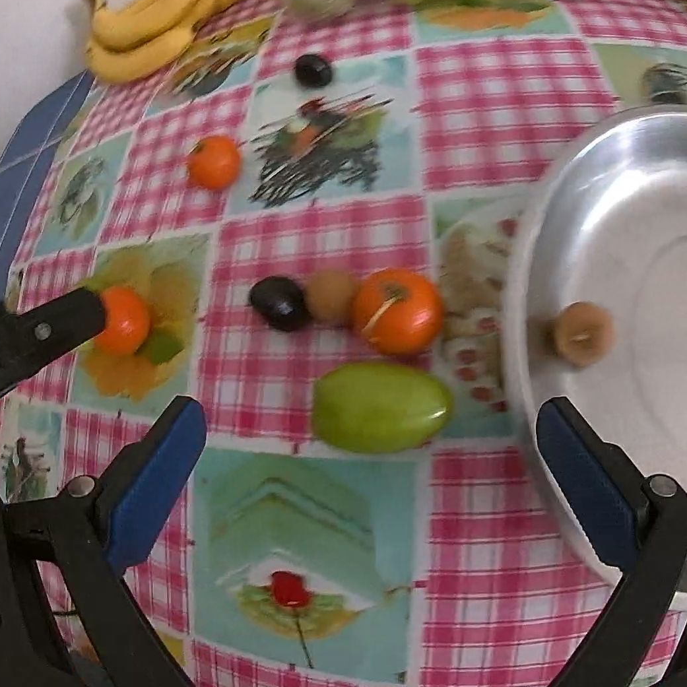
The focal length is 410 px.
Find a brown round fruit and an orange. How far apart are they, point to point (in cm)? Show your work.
Brown round fruit: at (330, 296), depth ≈ 17.6 cm
Orange: at (397, 309), depth ≈ 15.4 cm
Offset across the image ≈ 2.8 cm
Depth offset = 17.6 - 15.4 = 2.2 cm
Distance = √(offset across the image² + depth offset²) = √(2.8² + 2.2²) = 3.6 cm
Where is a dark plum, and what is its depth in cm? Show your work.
Location: (278, 303)
Edges: (270, 275), (286, 332)
Size in pixels = √((286 - 270)² + (332 - 275)²) = 59 px
Real size ≈ 2.7 cm
Distance from the camera = focal length · real size / size in pixels = 410 · 2.7 / 59 = 18.8 cm
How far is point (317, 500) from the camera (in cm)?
16.3
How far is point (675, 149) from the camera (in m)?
0.159
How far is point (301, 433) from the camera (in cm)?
17.7
